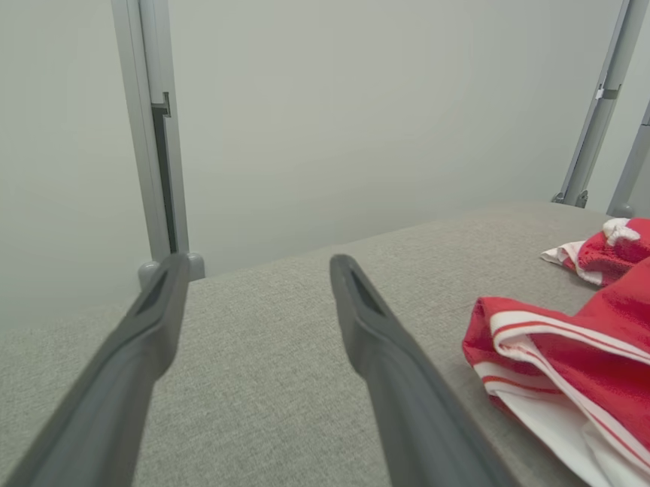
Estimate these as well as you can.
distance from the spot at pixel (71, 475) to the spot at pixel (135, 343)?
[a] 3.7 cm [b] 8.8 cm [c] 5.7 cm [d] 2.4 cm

[d]

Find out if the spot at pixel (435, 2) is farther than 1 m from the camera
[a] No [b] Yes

[a]

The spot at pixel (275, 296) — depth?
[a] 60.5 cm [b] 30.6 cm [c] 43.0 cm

[b]

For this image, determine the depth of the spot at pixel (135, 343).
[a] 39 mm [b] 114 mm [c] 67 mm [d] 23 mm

[c]

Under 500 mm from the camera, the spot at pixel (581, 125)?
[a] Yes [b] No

[b]

